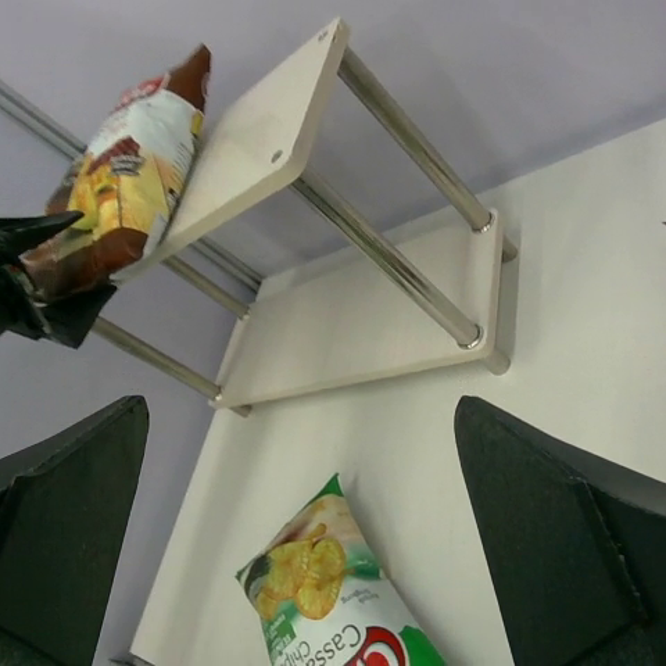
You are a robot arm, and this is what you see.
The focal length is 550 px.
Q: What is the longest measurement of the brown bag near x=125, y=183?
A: 12.4 inches.
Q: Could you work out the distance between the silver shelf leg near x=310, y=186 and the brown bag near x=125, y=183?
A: 7.7 inches.
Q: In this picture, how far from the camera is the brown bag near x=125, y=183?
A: 20.2 inches.
